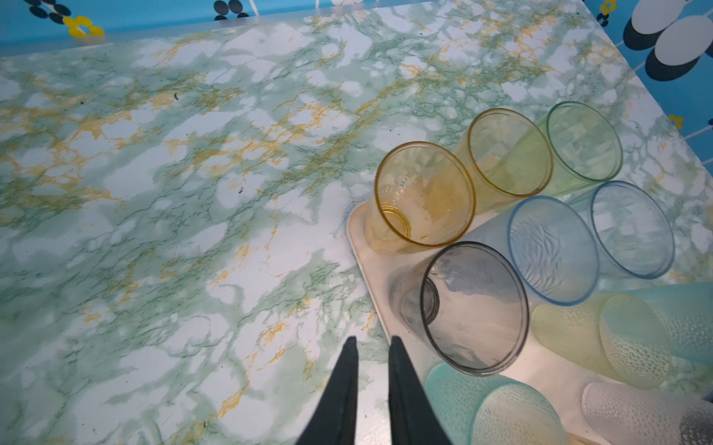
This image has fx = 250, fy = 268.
Query: Tell me how far into the scene the tray @ [380, 277] sits, measured from the camera.
Result: 311 mm
Query: Tell me how far into the scene the surface at [362, 56] sits, measured from the camera.
Result: 411 mm
Query: Tell me how far into the scene the surface at [207, 428] sits, measured from the camera.
Result: 241 mm
Query: Tell me how far into the scene the surface at [75, 104] sits, measured from the camera.
Result: 308 mm
Query: Tell me how far into the scene the surface at [166, 364] sits, measured from the camera.
Result: 250 mm
Query: Tell me how far into the scene the surface at [188, 310] sits, measured from the camera.
Result: 267 mm
